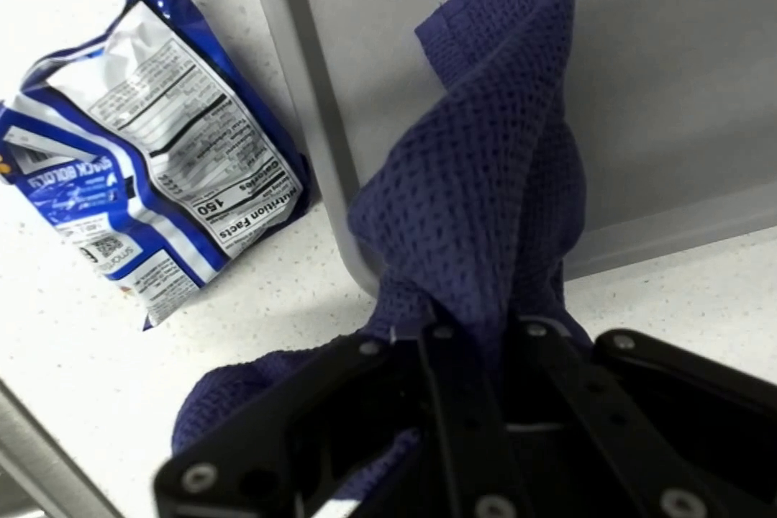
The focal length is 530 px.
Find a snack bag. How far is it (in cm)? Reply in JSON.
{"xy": [165, 144], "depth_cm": 21.1}
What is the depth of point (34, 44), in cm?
24.7
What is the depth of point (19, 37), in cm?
24.5
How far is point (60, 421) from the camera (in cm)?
34.8
